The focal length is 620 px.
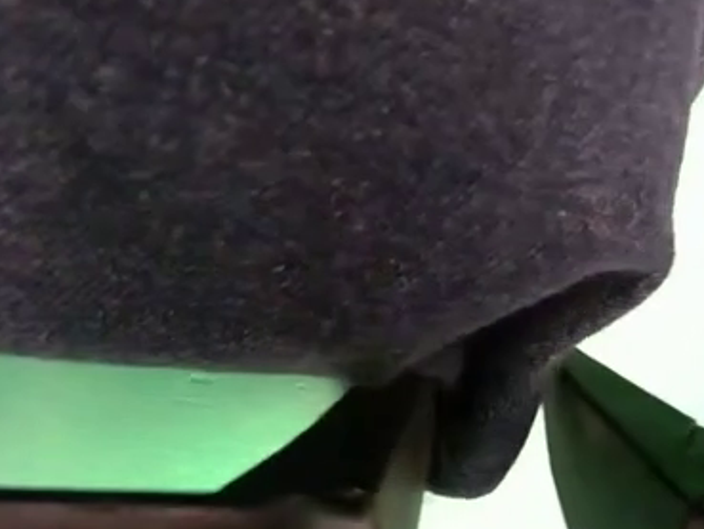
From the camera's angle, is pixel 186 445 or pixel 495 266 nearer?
pixel 495 266

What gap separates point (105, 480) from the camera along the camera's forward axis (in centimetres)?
10.8

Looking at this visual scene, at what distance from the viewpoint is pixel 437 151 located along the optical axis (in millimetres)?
77

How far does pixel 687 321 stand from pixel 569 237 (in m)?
0.075

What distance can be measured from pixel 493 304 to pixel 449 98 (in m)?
0.028

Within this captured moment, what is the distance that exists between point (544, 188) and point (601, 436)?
0.105 feet

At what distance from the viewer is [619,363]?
13.3cm

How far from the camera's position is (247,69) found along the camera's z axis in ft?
0.244

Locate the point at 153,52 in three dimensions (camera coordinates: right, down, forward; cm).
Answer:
(-2.3, -2.5, 7.4)

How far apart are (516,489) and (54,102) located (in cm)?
12.2

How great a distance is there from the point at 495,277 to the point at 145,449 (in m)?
0.067

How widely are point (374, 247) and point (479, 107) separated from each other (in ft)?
0.073

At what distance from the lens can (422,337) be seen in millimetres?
86

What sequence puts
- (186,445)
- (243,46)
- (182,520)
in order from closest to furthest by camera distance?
(182,520), (243,46), (186,445)

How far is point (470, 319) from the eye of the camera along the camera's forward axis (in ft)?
0.275

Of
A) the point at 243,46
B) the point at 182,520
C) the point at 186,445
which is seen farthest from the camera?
the point at 186,445

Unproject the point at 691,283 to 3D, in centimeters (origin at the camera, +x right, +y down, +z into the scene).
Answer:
(7.5, 0.4, 13.0)

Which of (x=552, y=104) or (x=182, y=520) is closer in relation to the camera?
(x=182, y=520)

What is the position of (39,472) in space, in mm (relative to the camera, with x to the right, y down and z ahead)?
(-50, 34, 104)

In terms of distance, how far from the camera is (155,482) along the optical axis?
111 mm

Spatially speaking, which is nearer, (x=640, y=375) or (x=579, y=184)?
(x=579, y=184)

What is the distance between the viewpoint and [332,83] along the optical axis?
0.075 m

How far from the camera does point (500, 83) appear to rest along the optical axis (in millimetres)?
75
